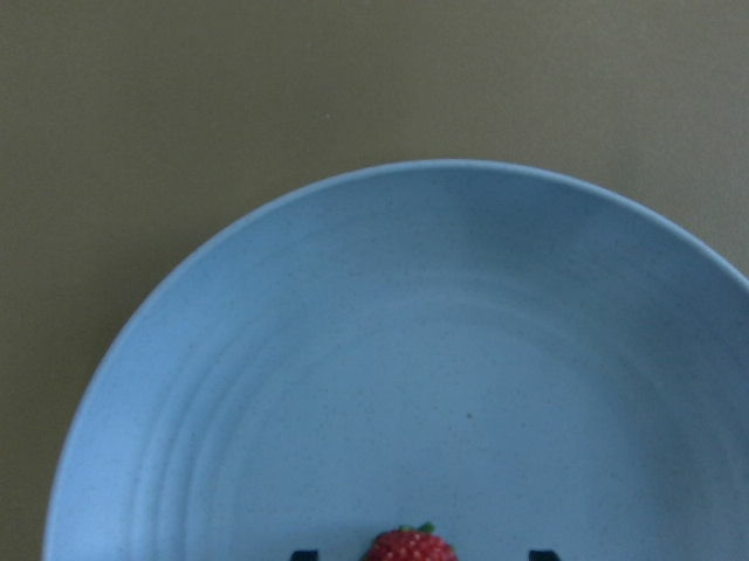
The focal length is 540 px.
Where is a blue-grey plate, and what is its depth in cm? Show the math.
Position in the image: (485, 350)
Endpoints: (396, 165), (396, 524)
Size in pixels = 524 - 165 = 359 px
Actual size ≈ 11.2 cm
Distance from the camera = focal length * actual size / size in pixels = 540 * 11.2 / 359 = 16.8 cm
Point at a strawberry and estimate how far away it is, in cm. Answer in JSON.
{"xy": [404, 544], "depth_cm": 16.5}
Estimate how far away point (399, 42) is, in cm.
19.7
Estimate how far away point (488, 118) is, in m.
0.19
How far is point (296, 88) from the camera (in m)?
0.20
